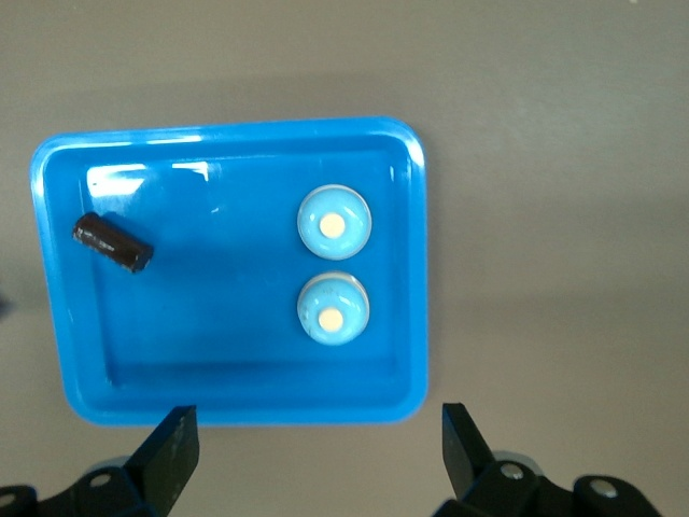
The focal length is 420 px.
The distance between the lens and point x=132, y=153 is 35.7 cm.
The camera is separated from point x=124, y=197 by 37.7 cm.
Point x=151, y=74 lies at a distance from point x=132, y=153 of about 7.2 cm.
Looking through the camera, point x=45, y=232 is about 35.5 cm away.
